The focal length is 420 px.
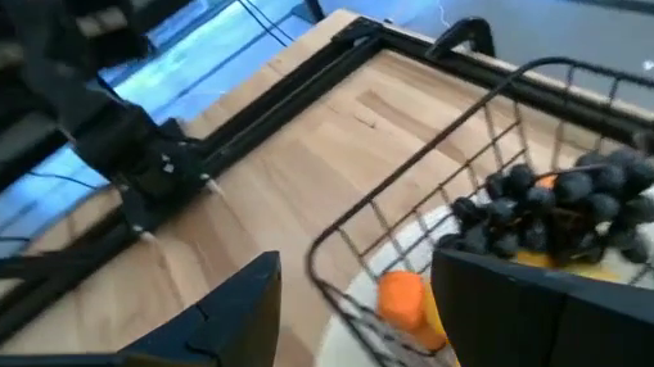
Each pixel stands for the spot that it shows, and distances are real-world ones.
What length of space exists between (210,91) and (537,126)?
2493 millimetres

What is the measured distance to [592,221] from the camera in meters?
0.25

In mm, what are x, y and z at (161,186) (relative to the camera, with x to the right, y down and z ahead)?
(-214, 4, 532)

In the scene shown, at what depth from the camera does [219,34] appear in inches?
127.59

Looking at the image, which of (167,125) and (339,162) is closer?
(339,162)

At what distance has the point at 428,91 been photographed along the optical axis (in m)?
0.53

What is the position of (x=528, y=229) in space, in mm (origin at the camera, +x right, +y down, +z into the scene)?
(125, 28, 258)

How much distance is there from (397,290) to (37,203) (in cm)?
72.5

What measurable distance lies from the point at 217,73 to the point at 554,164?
2.69 meters

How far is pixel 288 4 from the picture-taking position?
307.2 cm

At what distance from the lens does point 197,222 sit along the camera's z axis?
0.53 m

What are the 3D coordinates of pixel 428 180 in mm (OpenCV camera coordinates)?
(105, -3, 433)

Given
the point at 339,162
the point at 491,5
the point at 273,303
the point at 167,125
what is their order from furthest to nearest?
the point at 491,5, the point at 167,125, the point at 339,162, the point at 273,303

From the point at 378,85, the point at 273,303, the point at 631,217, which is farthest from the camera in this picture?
the point at 378,85

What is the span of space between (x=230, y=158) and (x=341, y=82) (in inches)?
7.64

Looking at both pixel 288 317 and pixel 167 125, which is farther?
pixel 167 125

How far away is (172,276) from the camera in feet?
1.58

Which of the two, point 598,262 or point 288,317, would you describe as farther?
point 288,317

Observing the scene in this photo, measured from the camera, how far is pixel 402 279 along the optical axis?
282 millimetres

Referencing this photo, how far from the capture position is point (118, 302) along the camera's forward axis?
48.8cm

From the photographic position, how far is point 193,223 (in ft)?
1.74

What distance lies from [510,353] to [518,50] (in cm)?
207.4

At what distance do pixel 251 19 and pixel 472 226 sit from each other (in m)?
3.22
